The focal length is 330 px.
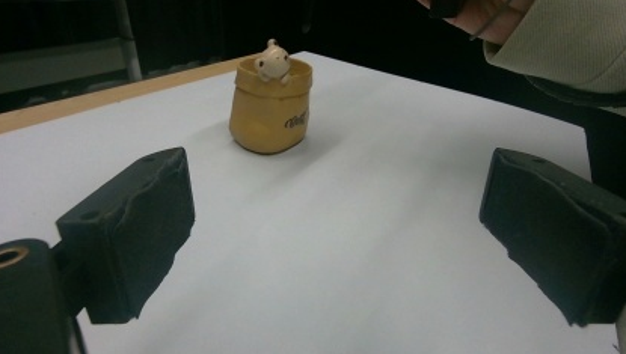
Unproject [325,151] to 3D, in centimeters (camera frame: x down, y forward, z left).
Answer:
(-2.7, 35.0, -1.3)

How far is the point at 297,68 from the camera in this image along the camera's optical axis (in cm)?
34.6

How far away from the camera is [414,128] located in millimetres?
421

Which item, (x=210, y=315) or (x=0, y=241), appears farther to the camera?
(x=0, y=241)

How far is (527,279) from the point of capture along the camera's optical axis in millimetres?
228

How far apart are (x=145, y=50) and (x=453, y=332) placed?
227.4cm

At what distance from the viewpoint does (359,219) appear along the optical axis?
0.866ft

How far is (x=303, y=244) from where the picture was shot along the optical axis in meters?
0.235

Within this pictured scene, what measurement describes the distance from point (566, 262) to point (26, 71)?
1855 mm

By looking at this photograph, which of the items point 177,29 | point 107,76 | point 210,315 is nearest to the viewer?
point 210,315

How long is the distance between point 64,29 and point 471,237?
81.34 inches

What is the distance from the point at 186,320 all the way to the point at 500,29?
32.6 centimetres

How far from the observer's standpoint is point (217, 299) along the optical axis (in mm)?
192

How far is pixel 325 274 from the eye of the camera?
0.215m

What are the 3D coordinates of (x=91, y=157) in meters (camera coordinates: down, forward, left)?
(-0.018, 0.300, 0.205)

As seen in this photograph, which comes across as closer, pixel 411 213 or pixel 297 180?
pixel 411 213

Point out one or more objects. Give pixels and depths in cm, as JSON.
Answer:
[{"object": "holder", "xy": [269, 109], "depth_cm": 30.5}]

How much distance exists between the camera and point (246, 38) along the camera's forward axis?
1371 mm
